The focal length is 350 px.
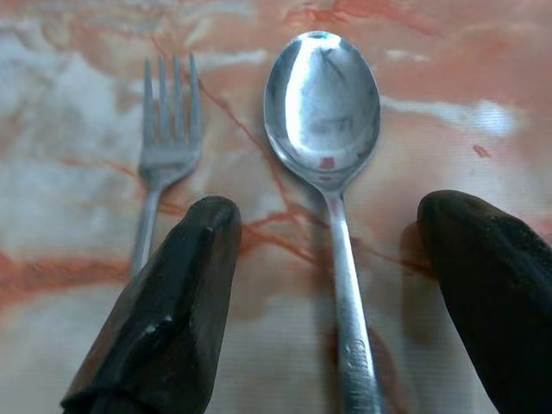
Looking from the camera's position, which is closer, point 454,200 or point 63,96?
point 454,200

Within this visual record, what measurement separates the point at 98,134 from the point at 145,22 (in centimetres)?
6.6

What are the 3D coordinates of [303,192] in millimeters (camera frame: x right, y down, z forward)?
(9, -3, 110)

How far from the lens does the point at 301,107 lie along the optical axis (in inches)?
4.48

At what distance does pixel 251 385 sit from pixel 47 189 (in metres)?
0.100

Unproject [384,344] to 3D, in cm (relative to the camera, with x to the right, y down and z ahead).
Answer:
(3.0, 3.8, 9.2)

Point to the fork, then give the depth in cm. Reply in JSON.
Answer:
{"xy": [169, 129], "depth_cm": 13.0}

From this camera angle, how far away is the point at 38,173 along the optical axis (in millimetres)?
130

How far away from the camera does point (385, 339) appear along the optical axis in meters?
0.093

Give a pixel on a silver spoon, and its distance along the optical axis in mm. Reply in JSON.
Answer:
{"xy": [321, 96], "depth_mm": 115}

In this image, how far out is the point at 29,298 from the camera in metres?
0.107

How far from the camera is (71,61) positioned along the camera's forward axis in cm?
16.1

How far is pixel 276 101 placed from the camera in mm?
114

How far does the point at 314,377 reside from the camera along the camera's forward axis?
9.1cm

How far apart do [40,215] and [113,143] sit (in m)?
0.036

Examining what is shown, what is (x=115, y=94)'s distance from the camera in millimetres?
147

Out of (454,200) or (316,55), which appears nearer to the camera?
(454,200)

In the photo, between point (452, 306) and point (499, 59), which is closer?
point (452, 306)
